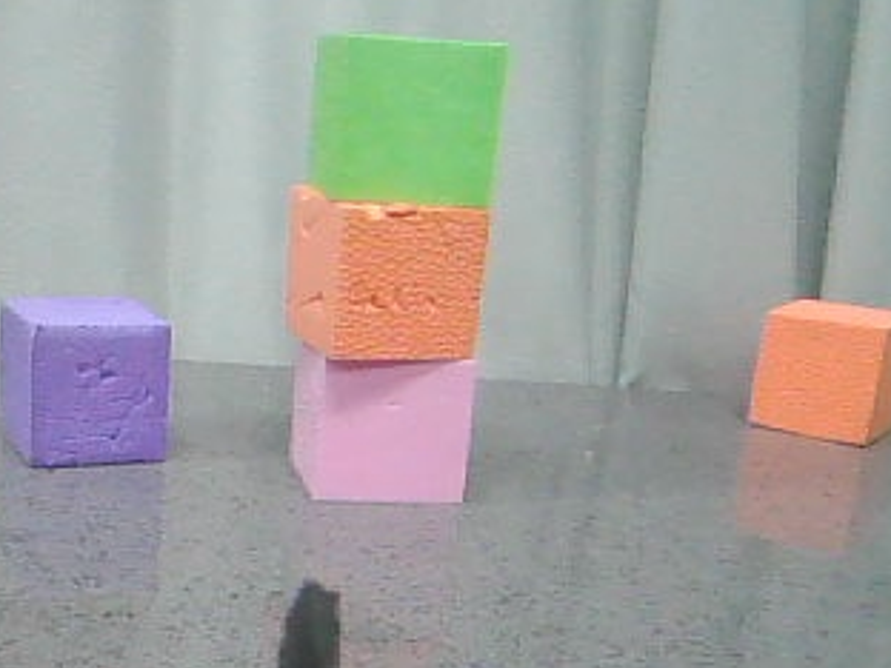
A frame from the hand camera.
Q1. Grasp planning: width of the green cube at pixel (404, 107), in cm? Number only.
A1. 7.0

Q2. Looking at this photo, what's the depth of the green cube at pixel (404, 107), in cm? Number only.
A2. 51.5

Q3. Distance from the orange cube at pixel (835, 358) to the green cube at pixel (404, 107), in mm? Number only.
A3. 304

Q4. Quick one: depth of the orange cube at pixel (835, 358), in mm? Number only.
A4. 699

